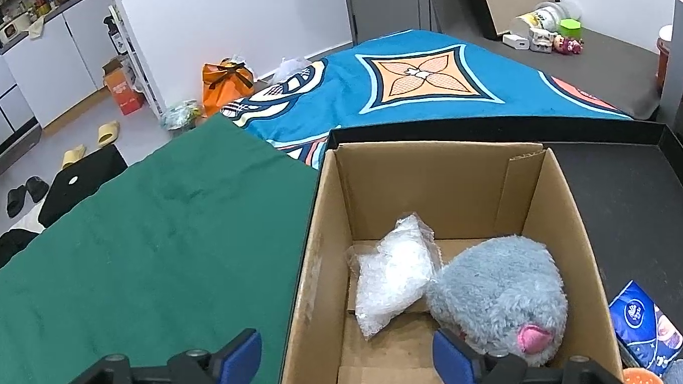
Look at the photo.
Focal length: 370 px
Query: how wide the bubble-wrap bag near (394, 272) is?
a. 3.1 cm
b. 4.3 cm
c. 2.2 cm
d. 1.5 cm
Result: b
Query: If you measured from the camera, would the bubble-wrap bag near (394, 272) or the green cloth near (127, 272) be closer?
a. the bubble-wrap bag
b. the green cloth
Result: a
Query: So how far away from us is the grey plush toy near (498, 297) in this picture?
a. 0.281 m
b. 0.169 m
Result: b
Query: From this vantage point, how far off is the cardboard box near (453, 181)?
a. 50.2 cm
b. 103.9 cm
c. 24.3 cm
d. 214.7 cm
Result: c
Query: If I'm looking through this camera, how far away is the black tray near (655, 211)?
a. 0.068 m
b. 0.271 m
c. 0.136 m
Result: b
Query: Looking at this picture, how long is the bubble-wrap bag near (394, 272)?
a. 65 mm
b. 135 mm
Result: a
